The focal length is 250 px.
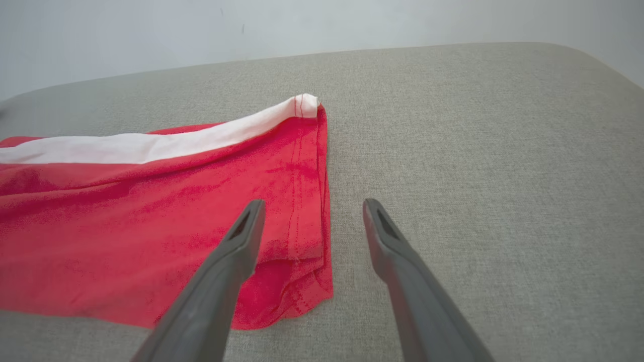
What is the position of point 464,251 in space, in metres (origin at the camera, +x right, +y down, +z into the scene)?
(0.083, 0.041, 0.140)

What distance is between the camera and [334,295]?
0.133 meters

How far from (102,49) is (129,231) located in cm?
62.2

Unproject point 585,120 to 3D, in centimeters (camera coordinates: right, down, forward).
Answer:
(23.5, -5.3, 20.7)

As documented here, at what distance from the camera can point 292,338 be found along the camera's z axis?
12.3cm

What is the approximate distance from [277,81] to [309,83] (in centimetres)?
4.1

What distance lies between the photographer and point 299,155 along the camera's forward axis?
0.173 meters

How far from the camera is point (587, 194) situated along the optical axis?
157 millimetres

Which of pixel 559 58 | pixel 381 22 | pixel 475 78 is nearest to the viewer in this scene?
pixel 475 78

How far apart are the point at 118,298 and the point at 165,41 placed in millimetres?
578

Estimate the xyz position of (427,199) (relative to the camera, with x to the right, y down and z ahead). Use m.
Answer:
(0.071, 0.013, 0.162)

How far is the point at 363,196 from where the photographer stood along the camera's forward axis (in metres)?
0.168

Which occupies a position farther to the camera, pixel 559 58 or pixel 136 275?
pixel 559 58

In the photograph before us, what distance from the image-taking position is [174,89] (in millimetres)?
300

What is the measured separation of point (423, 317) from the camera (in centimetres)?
6.1

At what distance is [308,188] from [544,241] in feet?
0.470

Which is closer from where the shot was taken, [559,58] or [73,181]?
[73,181]

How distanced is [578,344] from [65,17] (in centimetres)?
87.1

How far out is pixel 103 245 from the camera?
144 mm

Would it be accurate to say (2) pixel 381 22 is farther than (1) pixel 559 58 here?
Yes

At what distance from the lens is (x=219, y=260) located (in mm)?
73

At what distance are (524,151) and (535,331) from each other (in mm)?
129

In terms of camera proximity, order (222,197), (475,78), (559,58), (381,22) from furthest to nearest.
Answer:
1. (381,22)
2. (559,58)
3. (475,78)
4. (222,197)
